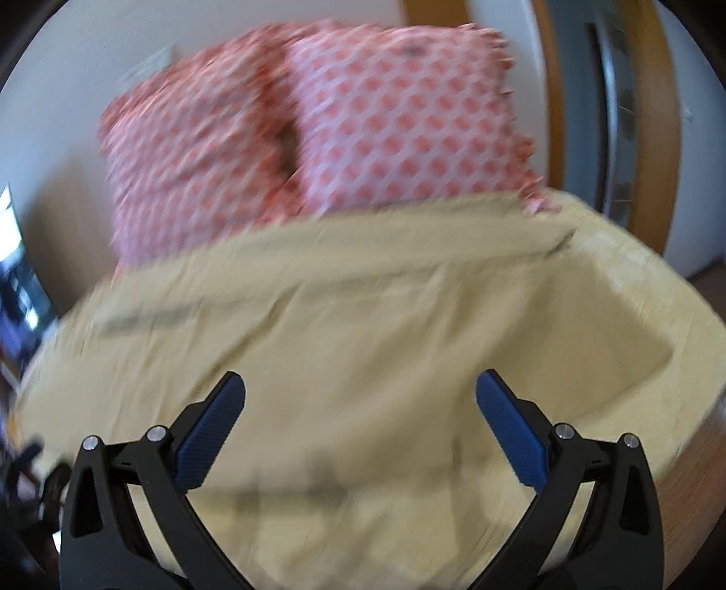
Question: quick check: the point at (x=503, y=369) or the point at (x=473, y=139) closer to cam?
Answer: point at (x=503, y=369)

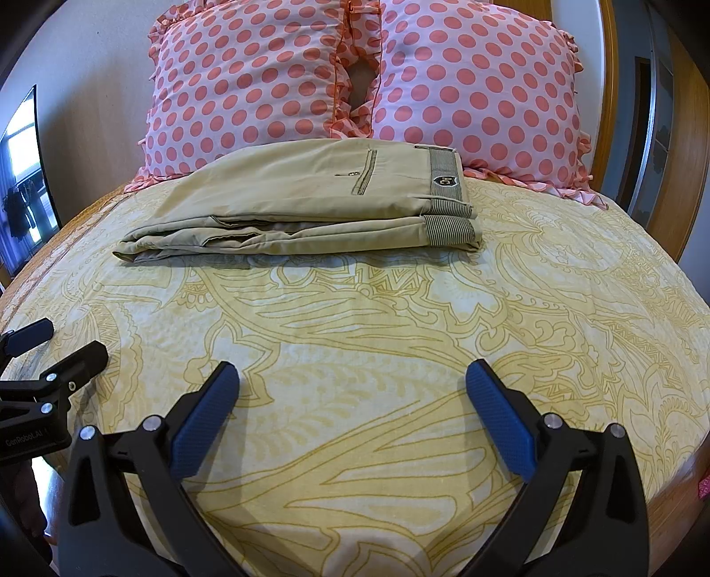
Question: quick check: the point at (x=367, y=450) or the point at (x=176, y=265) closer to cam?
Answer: point at (x=367, y=450)

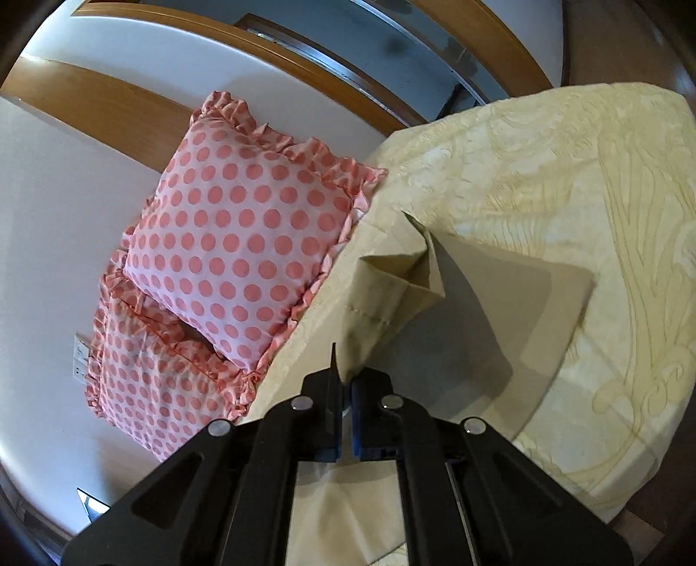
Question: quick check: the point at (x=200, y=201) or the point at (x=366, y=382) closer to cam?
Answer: point at (x=366, y=382)

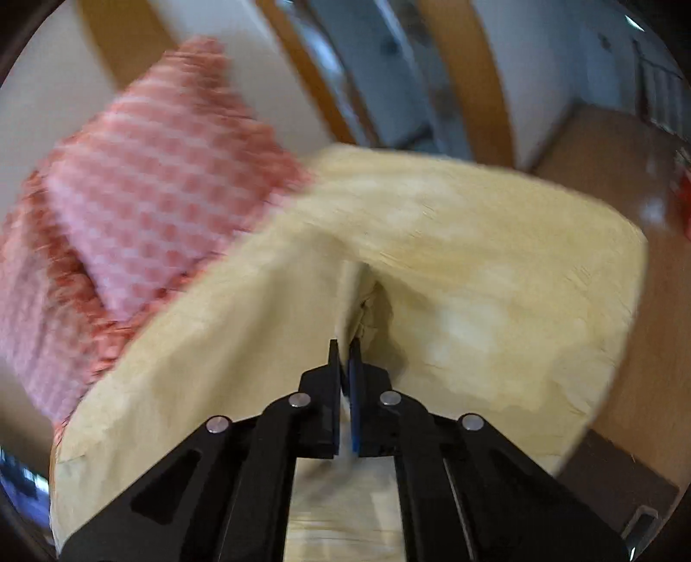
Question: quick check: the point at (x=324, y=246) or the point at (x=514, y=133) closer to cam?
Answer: point at (x=324, y=246)

